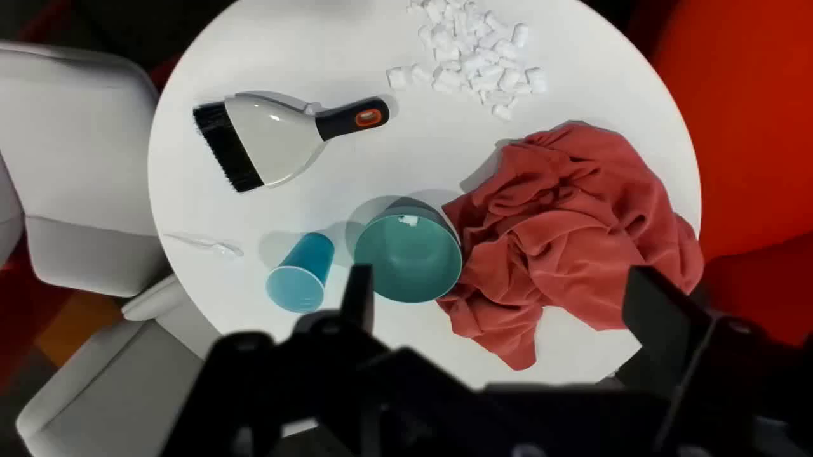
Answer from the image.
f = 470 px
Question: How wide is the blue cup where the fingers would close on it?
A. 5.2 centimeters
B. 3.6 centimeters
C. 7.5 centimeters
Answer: C

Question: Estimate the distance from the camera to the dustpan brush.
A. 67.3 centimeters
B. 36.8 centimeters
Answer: A

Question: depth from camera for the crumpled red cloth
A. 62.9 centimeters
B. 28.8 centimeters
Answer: A

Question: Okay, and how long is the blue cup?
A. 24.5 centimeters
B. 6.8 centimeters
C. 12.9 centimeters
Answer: C

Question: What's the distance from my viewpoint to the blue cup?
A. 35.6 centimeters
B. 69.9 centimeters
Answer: B

